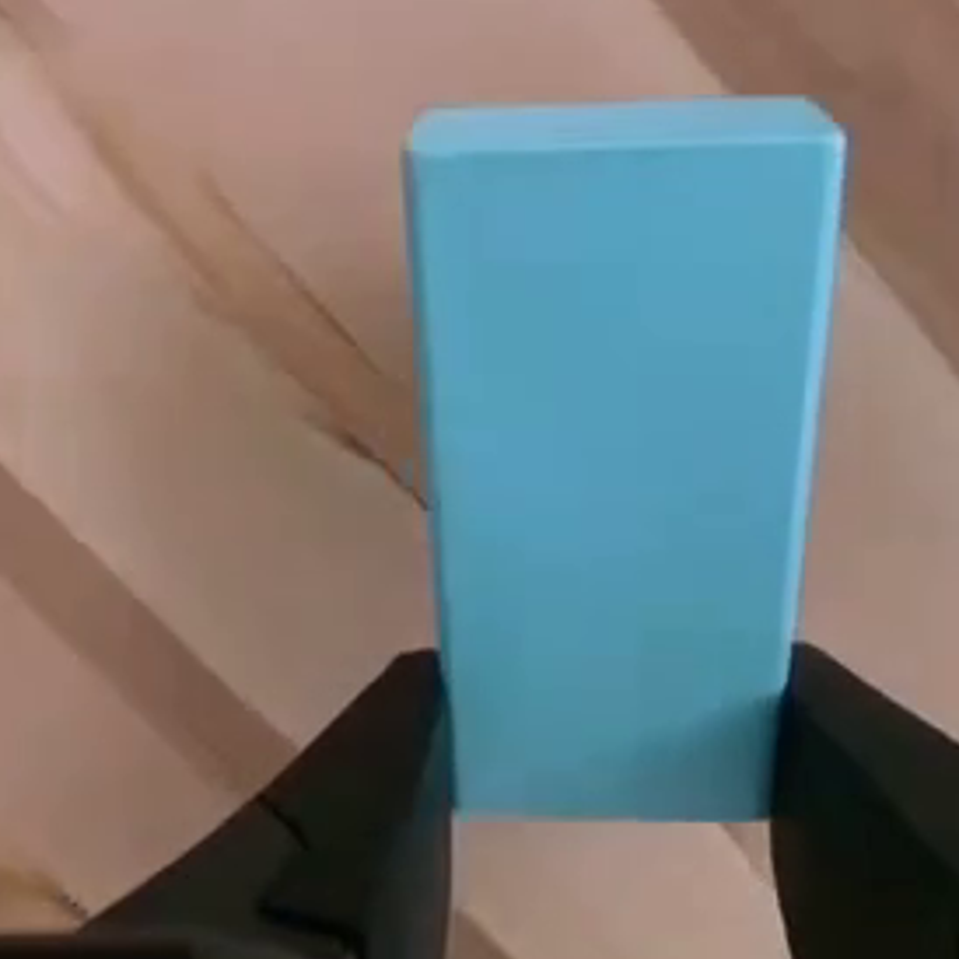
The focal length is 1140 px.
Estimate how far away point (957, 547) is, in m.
0.12
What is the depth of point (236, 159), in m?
0.12
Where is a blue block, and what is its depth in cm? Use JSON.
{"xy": [628, 222], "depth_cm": 7.7}
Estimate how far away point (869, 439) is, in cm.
11.6
